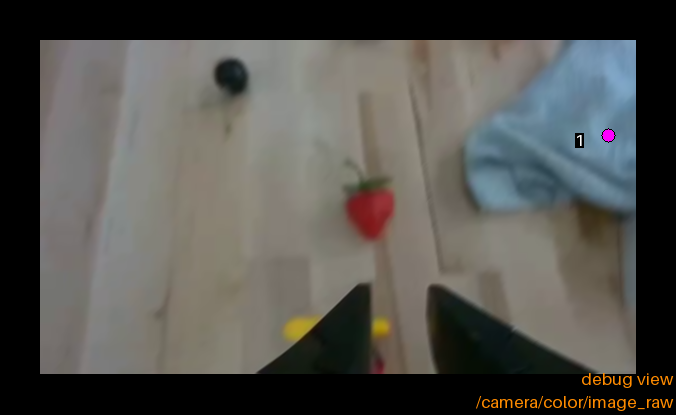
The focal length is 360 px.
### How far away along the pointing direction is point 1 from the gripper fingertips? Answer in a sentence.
Depth-wise, along the approach, point 1 lies in front of the fingers by 0.18 metres.

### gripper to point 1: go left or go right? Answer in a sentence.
The side of the gripper that point 1 is on is the right.

